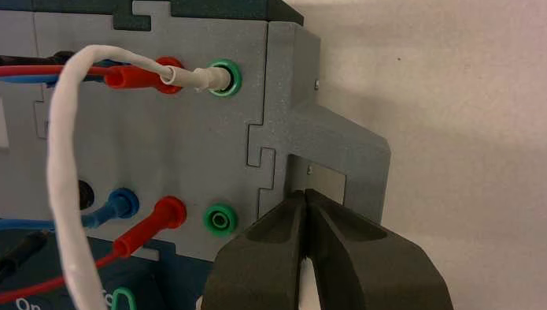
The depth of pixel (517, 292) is 17.5 centimetres.
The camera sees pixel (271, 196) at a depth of 13.1 centimetres.
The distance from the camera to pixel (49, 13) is 13.4 centimetres.
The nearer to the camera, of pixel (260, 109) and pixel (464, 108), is pixel (260, 109).
